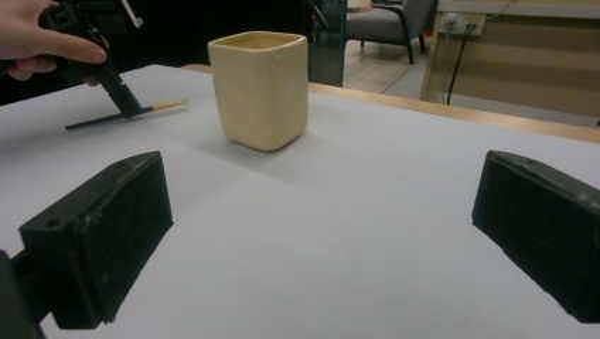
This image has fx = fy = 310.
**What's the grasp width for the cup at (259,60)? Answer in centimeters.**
9.8 cm.

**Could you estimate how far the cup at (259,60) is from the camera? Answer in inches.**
11.0 in.

